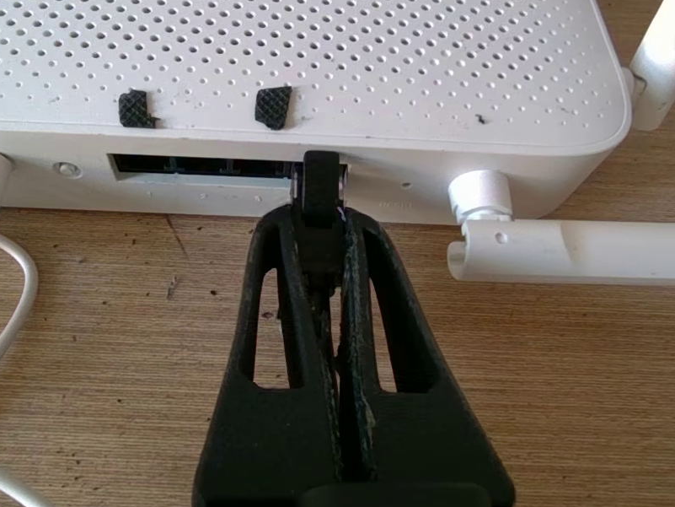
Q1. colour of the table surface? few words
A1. Wood-grain brown

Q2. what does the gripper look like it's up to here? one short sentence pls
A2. It seems to be plugging something into, or unplugging it from, a port on the back of the device.

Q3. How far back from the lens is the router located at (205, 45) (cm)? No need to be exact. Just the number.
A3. 12

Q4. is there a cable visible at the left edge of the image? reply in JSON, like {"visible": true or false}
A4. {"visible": true}

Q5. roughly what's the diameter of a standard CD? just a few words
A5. About 12 cm

